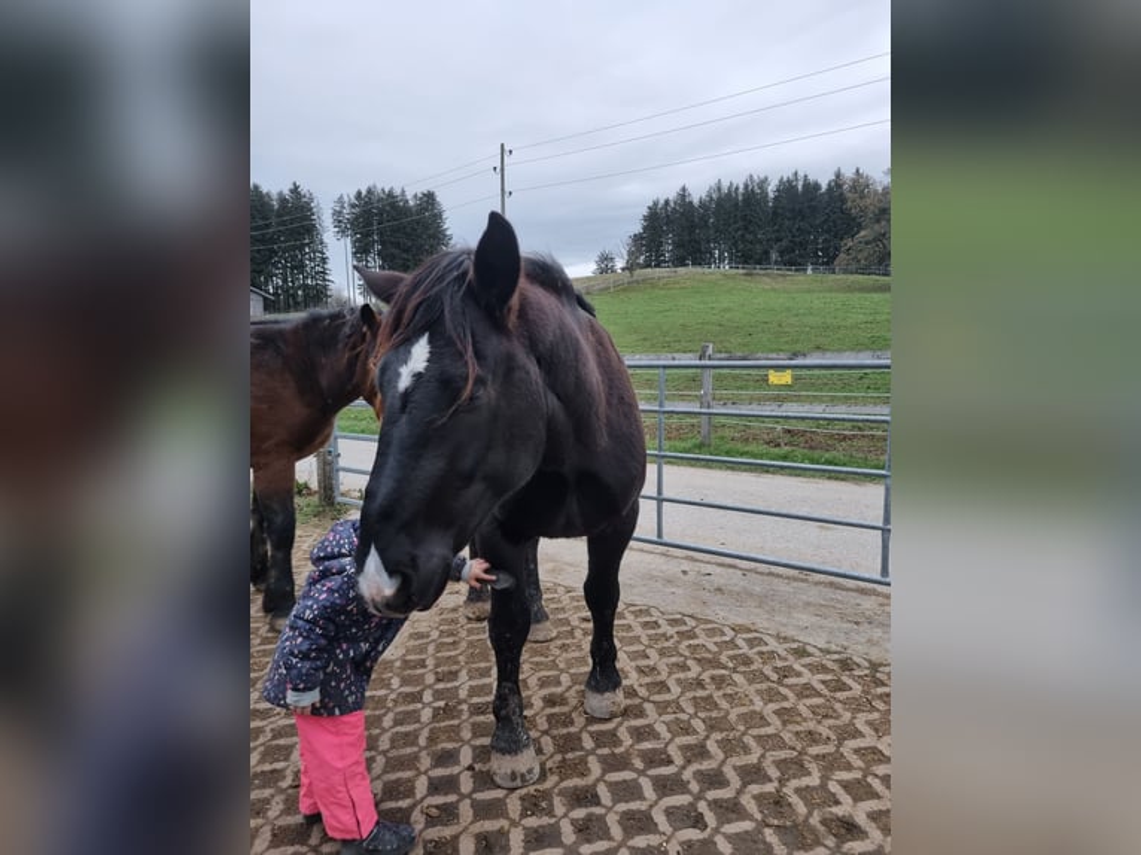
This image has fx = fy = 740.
- Is the black horse near <499, 455> nearer the camera than the metal fence near <712, 411>, or is it the reverse?
- The black horse
- Quick check: the brown horse in background near <298, 423> wider than 0.26 m? Return a boolean.
- True
- Distance between the black horse near <499, 455> and the brown horse in background near <298, 423> please
(in m)
- ~1.9 m
